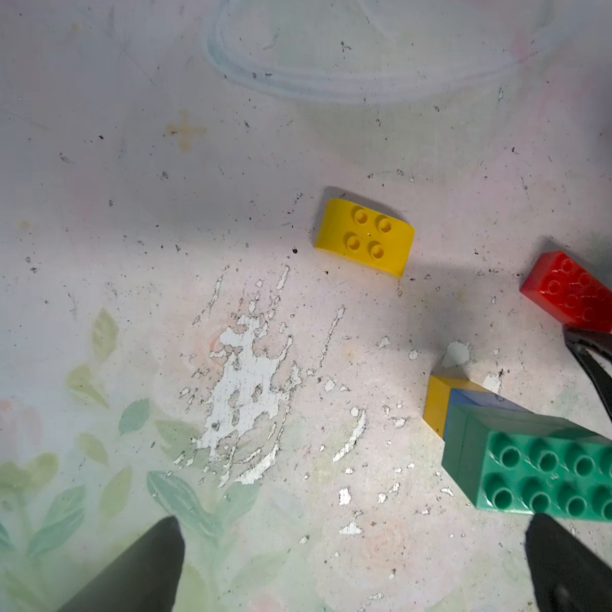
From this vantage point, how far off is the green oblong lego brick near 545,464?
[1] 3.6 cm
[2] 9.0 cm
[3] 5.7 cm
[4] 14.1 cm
[4] 14.1 cm
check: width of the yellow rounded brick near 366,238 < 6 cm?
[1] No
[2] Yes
[2] Yes
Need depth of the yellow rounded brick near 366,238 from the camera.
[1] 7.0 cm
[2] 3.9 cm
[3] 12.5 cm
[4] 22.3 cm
[4] 22.3 cm
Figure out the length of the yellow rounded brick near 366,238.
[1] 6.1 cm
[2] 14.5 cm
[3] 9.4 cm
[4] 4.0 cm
[1] 6.1 cm
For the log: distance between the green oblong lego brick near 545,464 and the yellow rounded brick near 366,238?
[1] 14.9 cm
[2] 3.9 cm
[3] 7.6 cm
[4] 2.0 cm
[1] 14.9 cm
